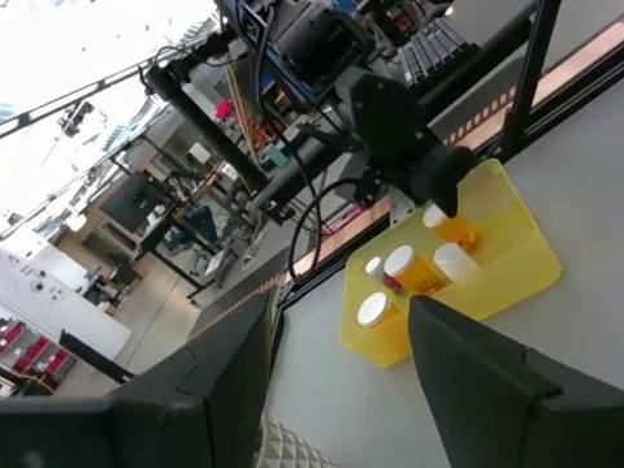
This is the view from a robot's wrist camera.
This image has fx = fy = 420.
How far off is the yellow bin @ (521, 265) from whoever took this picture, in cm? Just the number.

40.5

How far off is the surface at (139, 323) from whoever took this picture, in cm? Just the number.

500.2

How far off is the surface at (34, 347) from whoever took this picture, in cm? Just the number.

447.8

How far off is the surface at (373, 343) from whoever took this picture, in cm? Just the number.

48.6

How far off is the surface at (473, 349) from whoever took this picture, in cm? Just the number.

7.5

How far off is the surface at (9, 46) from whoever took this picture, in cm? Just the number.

357.9

